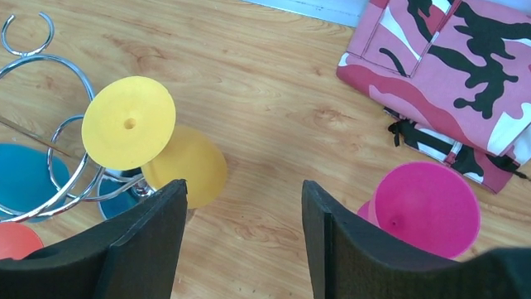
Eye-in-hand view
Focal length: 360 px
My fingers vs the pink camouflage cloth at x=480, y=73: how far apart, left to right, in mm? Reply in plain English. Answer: Estimate: 265 millimetres right.
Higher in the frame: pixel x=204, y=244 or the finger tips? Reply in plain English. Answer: In the frame, the finger tips appear higher than pixel x=204, y=244.
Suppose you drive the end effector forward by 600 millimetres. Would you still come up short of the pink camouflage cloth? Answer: Nope.
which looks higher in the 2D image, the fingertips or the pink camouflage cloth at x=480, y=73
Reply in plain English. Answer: The pink camouflage cloth at x=480, y=73 is higher in the 2D image.
